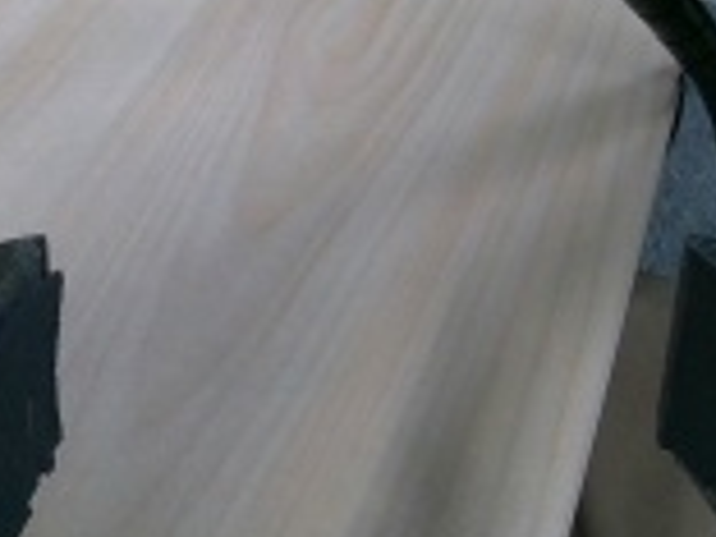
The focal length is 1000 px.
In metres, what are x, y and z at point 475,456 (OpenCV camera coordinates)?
(0.019, 0.031, 0.167)

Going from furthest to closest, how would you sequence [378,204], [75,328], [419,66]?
1. [419,66]
2. [378,204]
3. [75,328]

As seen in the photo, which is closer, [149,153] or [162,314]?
[162,314]

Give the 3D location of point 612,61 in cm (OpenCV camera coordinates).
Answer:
(5.7, -4.7, 22.9)

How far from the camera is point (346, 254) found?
0.618 feet

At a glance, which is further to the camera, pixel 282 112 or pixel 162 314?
pixel 282 112

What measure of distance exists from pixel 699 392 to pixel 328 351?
8.3 centimetres

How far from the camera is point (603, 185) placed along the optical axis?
0.675ft

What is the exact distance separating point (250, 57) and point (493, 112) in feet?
0.177

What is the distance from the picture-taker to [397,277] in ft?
0.611

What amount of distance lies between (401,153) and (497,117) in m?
0.025

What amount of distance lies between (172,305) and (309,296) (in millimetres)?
25

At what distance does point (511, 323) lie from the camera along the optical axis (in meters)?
0.183

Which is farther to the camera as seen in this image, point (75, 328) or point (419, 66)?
point (419, 66)

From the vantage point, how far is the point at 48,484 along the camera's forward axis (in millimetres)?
155

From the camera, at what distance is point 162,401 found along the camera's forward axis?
166 mm

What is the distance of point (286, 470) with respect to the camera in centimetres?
16.1

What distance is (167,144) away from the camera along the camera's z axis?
20.0 centimetres

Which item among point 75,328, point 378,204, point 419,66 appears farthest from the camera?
point 419,66

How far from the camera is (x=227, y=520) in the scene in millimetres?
155

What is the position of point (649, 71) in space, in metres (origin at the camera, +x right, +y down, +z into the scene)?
(0.065, -0.044, 0.228)

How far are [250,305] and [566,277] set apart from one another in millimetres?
60

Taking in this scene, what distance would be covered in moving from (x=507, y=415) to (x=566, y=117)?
7.5 cm
